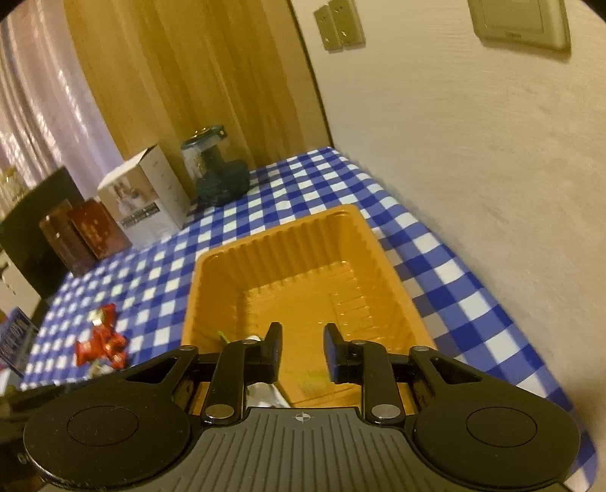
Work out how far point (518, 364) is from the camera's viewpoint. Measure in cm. 19.1 cm
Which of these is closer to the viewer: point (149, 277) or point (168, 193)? point (149, 277)
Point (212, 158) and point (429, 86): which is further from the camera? point (212, 158)
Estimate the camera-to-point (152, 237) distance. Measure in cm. 57.4 cm
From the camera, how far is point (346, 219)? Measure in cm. 33.5 cm
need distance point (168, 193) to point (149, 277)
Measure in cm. 19.5 cm
